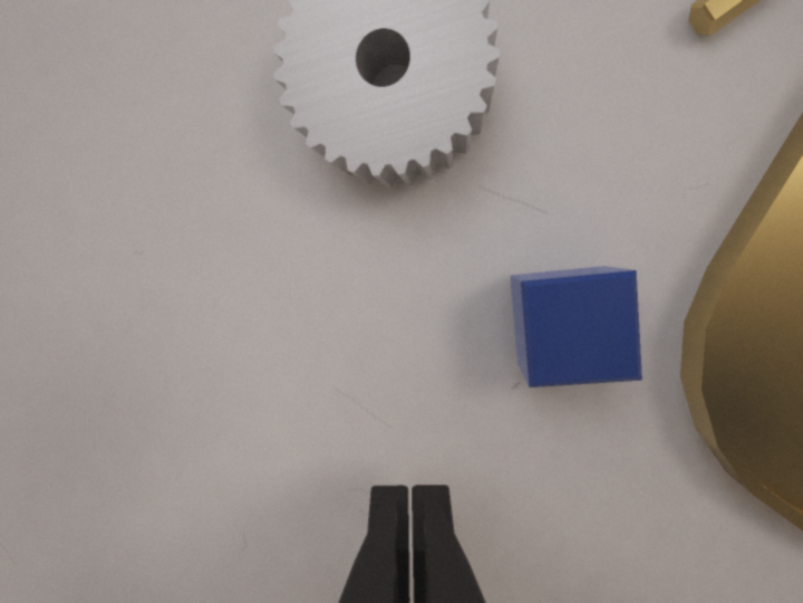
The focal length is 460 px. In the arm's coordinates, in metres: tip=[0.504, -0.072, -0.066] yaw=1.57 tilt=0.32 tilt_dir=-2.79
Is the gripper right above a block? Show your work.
Block: pixel (577, 326)
Going straight down, the gripper lands at: (419, 462)
Offset right in the image ~ 0.035 m
Offset up in the image ~ 0.042 m
Image right, in the arm's axes = (cos(yaw), sin(yaw)) = (cos(1.57), sin(1.57)) = (0.001, 1.000)
Image up, in the arm's axes = (-sin(yaw), cos(yaw)) = (-1.000, 0.001)
Move = offset right * image right + offset up * image up = 0.035 * (0.001, 1.000) + 0.042 * (-1.000, 0.001) = (-0.042, 0.035) m
New position = tip + move = (0.504, -0.072) + (-0.042, 0.035) = (0.462, -0.037) m
Distance to move = sqrt((-0.042)**2 + 0.035**2) = 0.055 m
Lined up (within 0.02 m)? 0.055 >= 0.02, so no
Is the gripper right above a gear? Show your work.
Gear: pixel (398, 109)
Going straight down, the gripper lands at: (419, 462)
Offset right in the image ~ -0.002 m
Offset up in the image ~ 0.088 m
Image right, in the arm's axes = (cos(yaw), sin(yaw)) = (cos(1.57), sin(1.57)) = (0.001, 1.000)
Image up, in the arm's axes = (-sin(yaw), cos(yaw)) = (-1.000, 0.001)
Move = offset right * image right + offset up * image up = -0.002 * (0.001, 1.000) + 0.088 * (-1.000, 0.001) = (-0.088, -0.002) m
New position = tip + move = (0.504, -0.072) + (-0.088, -0.002) = (0.416, -0.074) m
Distance to move = sqrt((-0.088)**2 + (-0.002)**2) = 0.088 m
Lined up (within 0.02 m)? 0.088 >= 0.02, so no
